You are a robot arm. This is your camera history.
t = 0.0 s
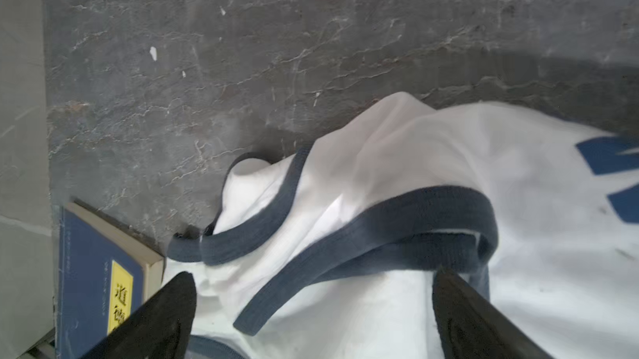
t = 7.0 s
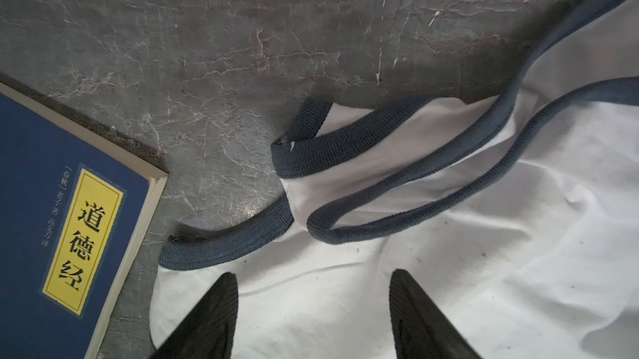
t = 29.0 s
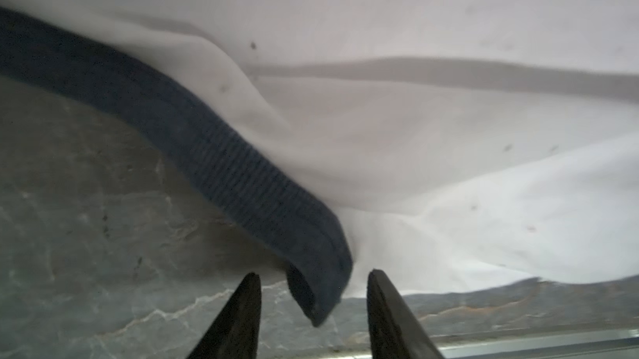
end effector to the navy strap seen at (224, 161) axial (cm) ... 1.7
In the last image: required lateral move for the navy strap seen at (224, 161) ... left
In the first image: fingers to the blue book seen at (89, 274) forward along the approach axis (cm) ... 11.0
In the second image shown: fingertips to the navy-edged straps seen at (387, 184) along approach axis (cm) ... 5.7
